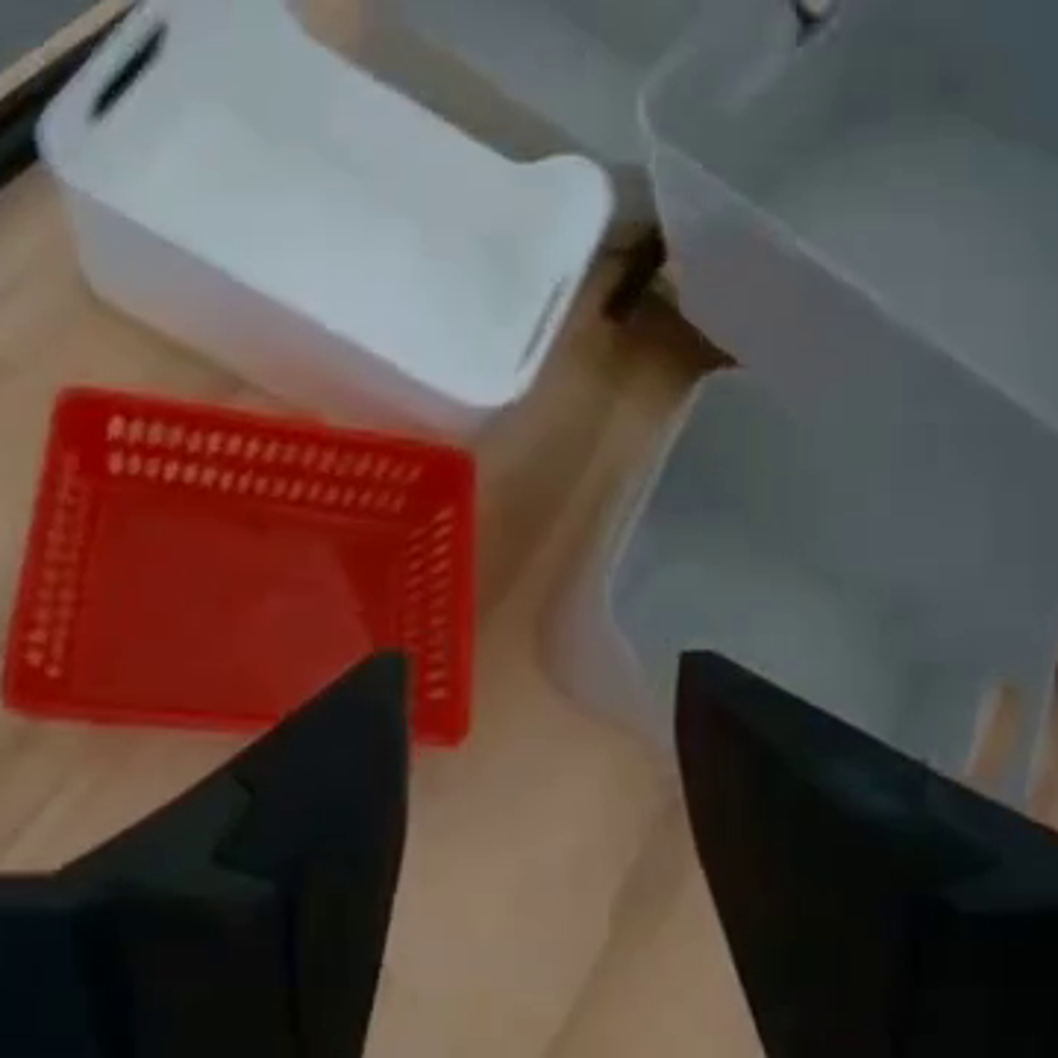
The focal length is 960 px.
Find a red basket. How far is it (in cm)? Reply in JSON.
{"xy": [248, 556], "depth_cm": 38.4}
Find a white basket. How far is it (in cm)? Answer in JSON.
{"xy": [307, 230], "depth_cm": 43.2}
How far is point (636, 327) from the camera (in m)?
0.486
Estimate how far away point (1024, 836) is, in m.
0.065
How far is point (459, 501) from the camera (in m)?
0.367
